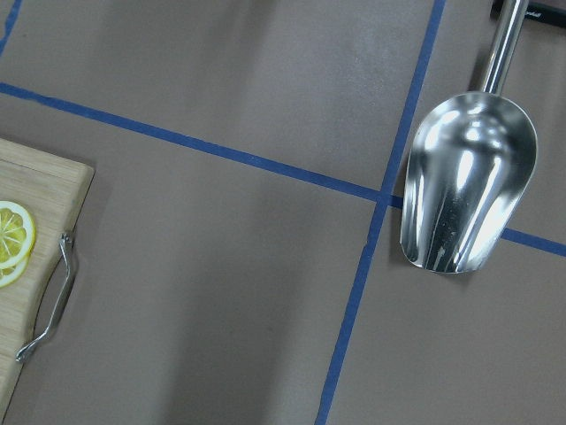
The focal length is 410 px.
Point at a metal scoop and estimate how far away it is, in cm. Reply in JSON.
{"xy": [472, 158], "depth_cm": 32.3}
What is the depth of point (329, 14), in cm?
38.8
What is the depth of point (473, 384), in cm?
33.6
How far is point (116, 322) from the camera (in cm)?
35.9
